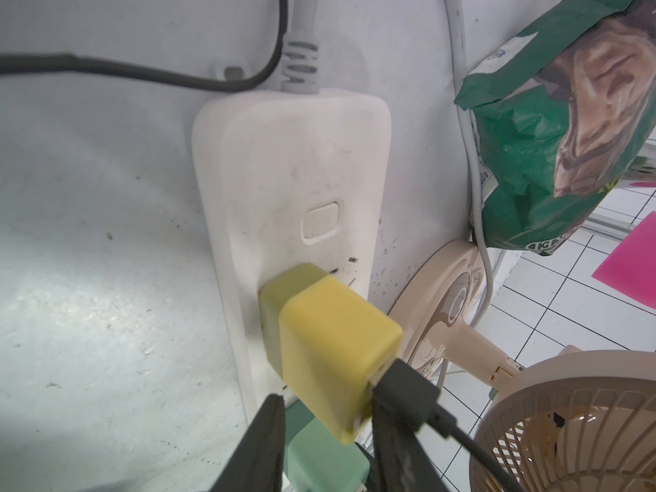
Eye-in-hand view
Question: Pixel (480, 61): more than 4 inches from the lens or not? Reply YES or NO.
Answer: YES

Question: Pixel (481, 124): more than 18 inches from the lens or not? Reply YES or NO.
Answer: NO

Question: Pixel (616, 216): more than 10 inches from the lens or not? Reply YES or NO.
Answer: YES

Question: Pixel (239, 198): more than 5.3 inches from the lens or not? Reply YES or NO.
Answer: NO

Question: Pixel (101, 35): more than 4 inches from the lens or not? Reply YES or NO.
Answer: NO

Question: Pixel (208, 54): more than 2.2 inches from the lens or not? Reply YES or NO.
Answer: YES

